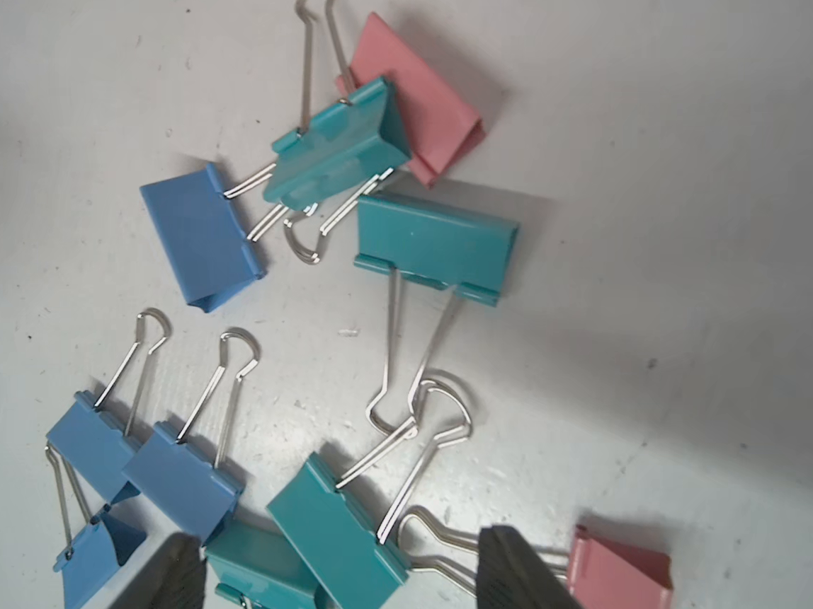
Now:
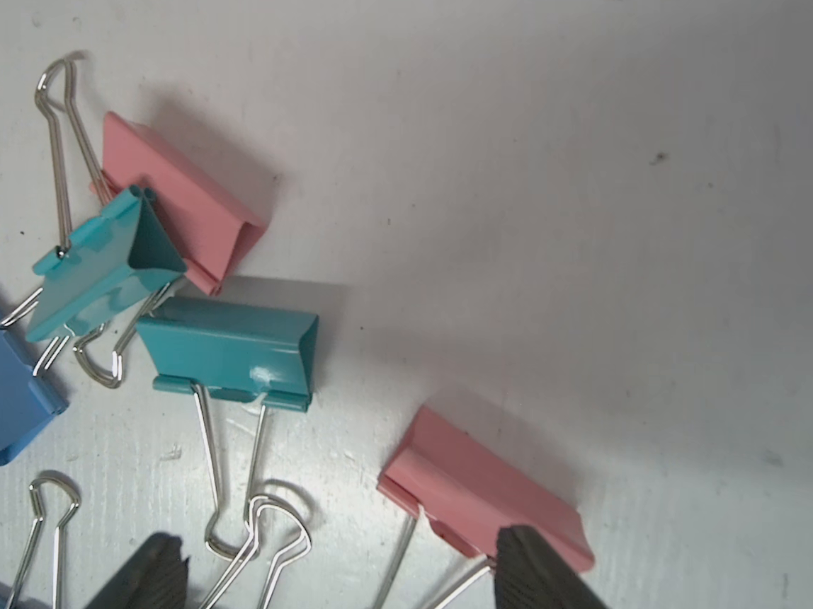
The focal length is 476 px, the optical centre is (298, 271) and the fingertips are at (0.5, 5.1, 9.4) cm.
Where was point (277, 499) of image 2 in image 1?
[445, 387]
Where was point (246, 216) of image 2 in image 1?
[477, 116]
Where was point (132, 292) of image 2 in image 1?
[340, 180]
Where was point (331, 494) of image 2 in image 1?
[497, 395]
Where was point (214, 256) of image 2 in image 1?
[438, 151]
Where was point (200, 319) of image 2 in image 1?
[415, 205]
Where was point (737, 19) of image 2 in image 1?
out of view
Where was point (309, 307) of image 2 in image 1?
[513, 215]
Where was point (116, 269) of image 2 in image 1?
[343, 151]
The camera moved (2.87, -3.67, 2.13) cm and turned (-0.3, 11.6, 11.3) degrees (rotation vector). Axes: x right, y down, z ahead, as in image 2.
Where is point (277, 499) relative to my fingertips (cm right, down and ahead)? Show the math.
In image 1: (445, 387)
Lens distortion: small
Without the rotation = (445, 387) rotated by (0.3, -11.6, -11.3) degrees = (363, 359)
Disparity in y = 359 - 499 = -140 px
Pixels from centre = 359 - 271 = 88 px
Depth = (focal length * move down - pixels from centre * move ahead) / disparity = (476 * (-3.67) - 88 * 2.13) / (-140) = (-1746.92 - 187.44) / (-140) = -1934.36 / (-140) = 13.8 cm
Right of the camera ≈ -0.7 cm
Down from the camera ≈ 6.2 cm
Offset = (right, down, depth) - fingertips = (-0.7, 6.2, 13.8) - (0.5, 5.1, 9.4) = (-1.2, 1.1, 4.4) cm
Between the fingers? no
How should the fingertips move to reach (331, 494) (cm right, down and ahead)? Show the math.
In image 1: (497, 395)
Lens distortion: small
Without the rotation = (497, 395) rotated by (0.3, -11.6, -11.3) degrees = (410, 355)
Disparity in y = 355 - 494 = -139 px
Pixels from centre = 355 - 271 = 84 px
Depth = (focal length * move down - pixels from centre * move ahead) / disparity = (476 * (-3.67) - 84 * 2.13) / (-139) = (-1746.92 - 178.92) / (-139) = -1925.84 / (-139) = 13.9 cm
Right of the camera ≈ 0.9 cm
Down from the camera ≈ 6.1 cm
Offset = (right, down, depth) - fingertips = (0.9, 6.1, 13.9) - (0.5, 5.1, 9.4) = (0.4, 1.0, 4.5) cm
Between the fingers? no
